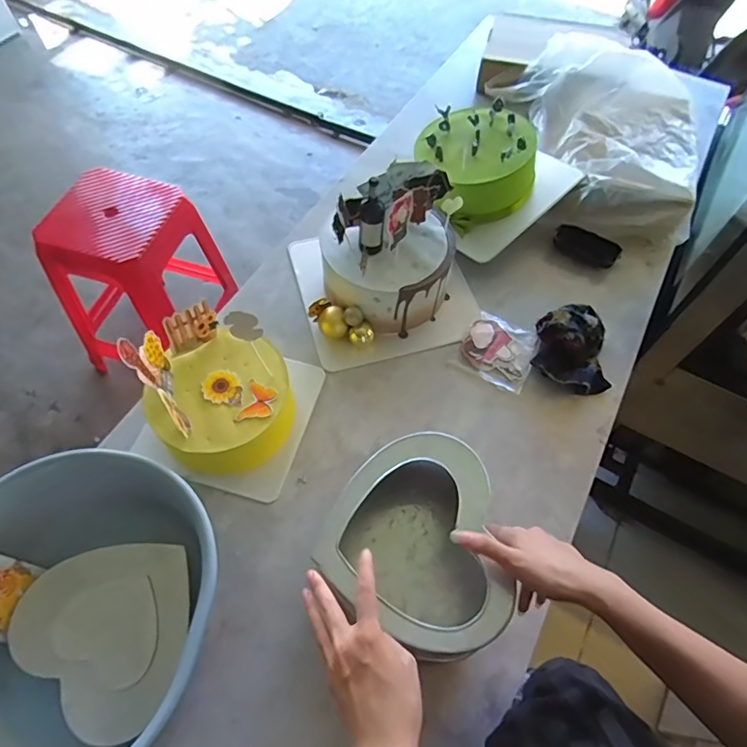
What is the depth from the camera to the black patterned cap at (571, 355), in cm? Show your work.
Edges: (573, 303), (573, 393)
Physical size parallel to the image plane: about 13.2 cm
Apparent size = 393 - 303 = 90 px
Focal length: about 510 px
Distance = focal length * physical size / apparent size = 510 * 13.2 / 90 = 74.8 cm
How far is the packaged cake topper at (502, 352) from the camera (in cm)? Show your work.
Edges: (461, 341), (530, 369)
Physical size parallel to the image plane: about 11.2 cm
Apparent size = sqrt((530 - 461)^2 + (369 - 341)^2) = 74 px
Distance = focal length * physical size / apparent size = 510 * 11.2 / 74 = 77.2 cm
